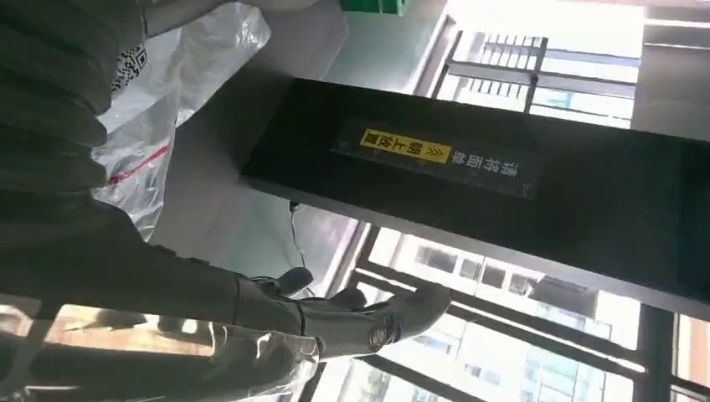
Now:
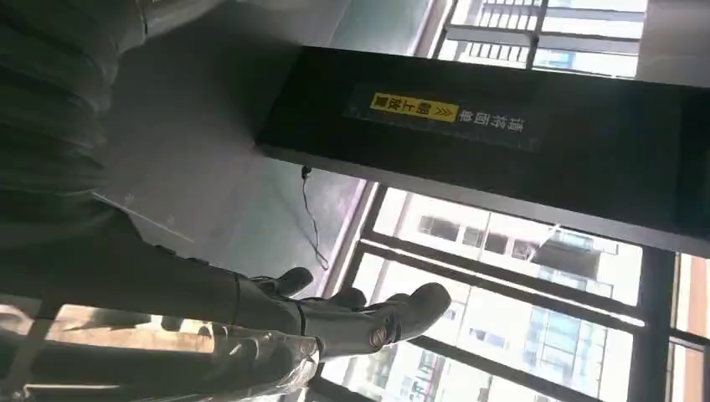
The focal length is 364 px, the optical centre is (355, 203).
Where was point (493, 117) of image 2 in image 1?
[486, 160]
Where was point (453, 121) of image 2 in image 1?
[444, 162]
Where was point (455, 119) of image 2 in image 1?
[447, 160]
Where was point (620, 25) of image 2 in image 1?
[618, 69]
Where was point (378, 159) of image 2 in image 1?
[366, 199]
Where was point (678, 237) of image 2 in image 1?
[675, 297]
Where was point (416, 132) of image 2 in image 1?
[406, 172]
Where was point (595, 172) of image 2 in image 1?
[591, 224]
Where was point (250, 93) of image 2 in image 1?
[238, 124]
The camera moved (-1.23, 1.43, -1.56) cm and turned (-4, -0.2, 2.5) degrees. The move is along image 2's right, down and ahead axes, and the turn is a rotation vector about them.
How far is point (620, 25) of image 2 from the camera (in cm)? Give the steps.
Match in image 1: (618, 69)
Lens distortion: small
Without the rotation = (618, 69) rotated by (4, 0.2, -2.5) degrees = (621, 27)
Shift in y = 27 - 25 = 2 px, too small to triangulate
Depth ≈ 246.8 cm
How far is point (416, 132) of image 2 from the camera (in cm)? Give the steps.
Match in image 1: (406, 172)
Lens distortion: small
Without the rotation = (406, 172) rotated by (4, 0.2, -2.5) degrees = (406, 144)
Shift in y = 144 - 132 = 12 px
Pixels from centre = 144 - 203 = -59 px
Depth = (focal length · move down - pixels from centre · move ahead) / shift = (364 · 1.43 - (-59) · (-1.56)) / 12 = (520.52 - 92.04) / 12 = 428.48 / 12 = 35.7 cm
